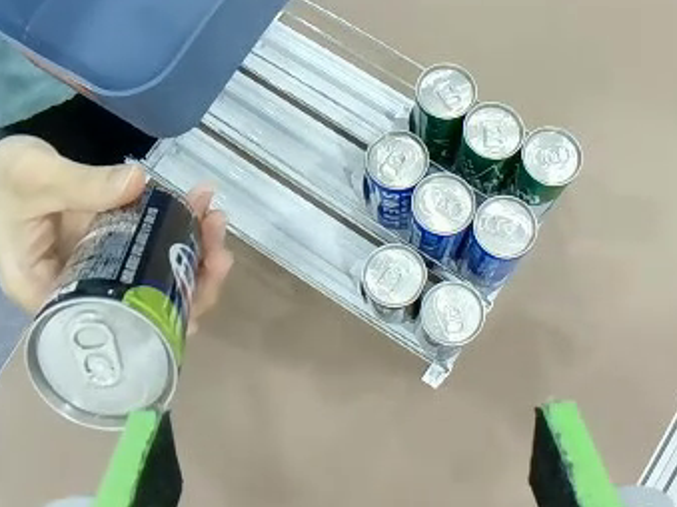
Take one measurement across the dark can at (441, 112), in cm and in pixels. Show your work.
Physical size ≈ 4.3 cm
Opposite edges: (414, 103), (462, 120)
Size in the image = √((462 - 414)² + (120 - 103)²) = 51 px
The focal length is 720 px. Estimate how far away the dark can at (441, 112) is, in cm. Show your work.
Distance from the camera = focal length · physical size / size in the image = 720 · 4.3 / 51 = 60.7 cm
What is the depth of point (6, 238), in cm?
31.2
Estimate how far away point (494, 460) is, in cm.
64.3
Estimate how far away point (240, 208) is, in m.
0.714
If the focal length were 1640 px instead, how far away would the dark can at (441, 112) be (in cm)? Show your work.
Distance from the camera = focal length · physical size / size in the image = 1640 · 4.3 / 51 = 138.3 cm
